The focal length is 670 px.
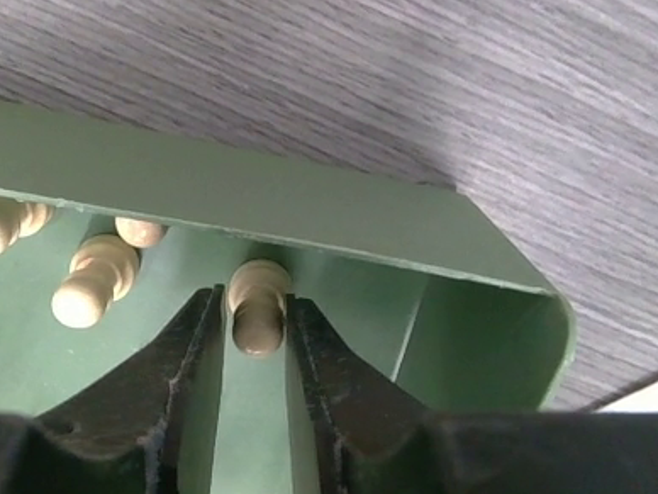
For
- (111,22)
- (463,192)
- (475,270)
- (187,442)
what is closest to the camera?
(187,442)

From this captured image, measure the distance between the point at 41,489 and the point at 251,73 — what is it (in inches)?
4.74

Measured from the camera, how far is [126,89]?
146 mm

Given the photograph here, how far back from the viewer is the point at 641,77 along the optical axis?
6.03 inches

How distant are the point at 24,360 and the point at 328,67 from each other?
0.108m

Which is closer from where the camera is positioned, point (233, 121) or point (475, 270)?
point (475, 270)

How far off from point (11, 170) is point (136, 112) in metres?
0.052

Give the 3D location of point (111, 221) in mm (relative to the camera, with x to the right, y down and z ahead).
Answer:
(-52, -6, 155)

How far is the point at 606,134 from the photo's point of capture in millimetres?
158

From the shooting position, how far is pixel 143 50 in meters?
0.143

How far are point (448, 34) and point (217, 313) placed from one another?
0.078 m

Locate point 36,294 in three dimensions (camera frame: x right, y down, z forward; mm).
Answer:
(-74, 12, 162)

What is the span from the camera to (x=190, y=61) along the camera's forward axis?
145 millimetres

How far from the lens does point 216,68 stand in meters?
0.146

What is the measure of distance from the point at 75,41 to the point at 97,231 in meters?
0.044

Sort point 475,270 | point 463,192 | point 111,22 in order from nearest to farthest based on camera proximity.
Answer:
point 475,270 → point 111,22 → point 463,192

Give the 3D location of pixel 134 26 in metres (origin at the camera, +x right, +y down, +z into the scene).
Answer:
(-0.043, -0.049, 0.141)

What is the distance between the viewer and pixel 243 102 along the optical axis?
149 millimetres

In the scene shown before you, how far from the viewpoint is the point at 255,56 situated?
0.478ft

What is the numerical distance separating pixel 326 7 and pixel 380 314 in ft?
0.242

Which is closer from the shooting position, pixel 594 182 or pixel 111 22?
pixel 111 22

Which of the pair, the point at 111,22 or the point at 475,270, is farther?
the point at 111,22

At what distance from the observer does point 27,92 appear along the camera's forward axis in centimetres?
14.5
